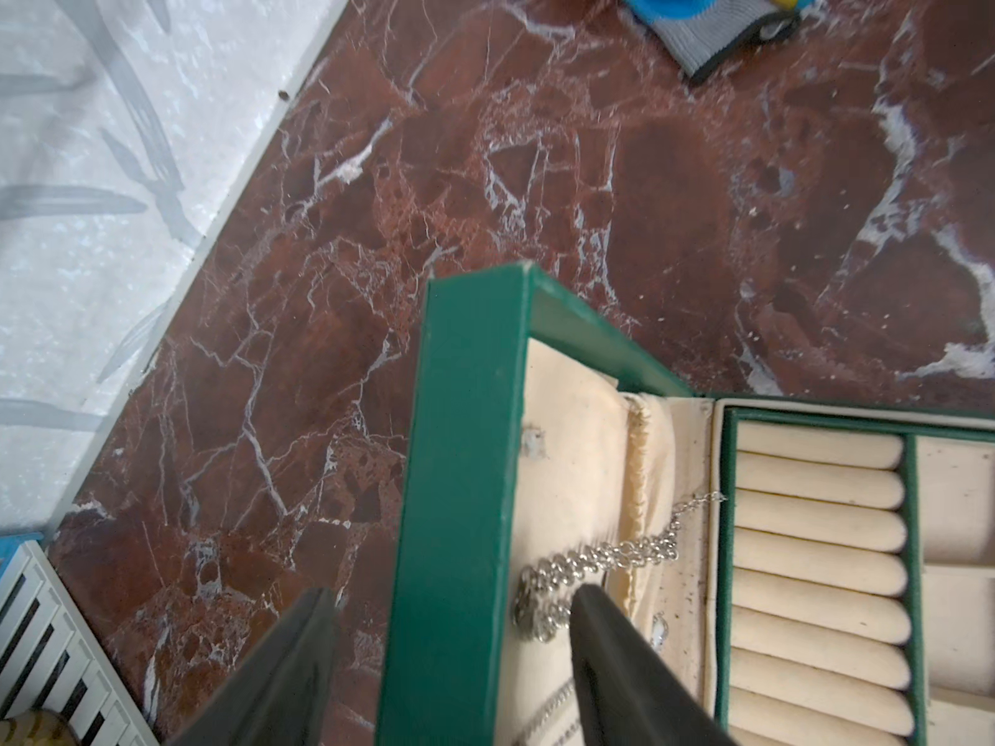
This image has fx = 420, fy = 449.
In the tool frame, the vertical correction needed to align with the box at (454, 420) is 4.0 centimeters up.
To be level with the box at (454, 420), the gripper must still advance 1.2 centimeters.
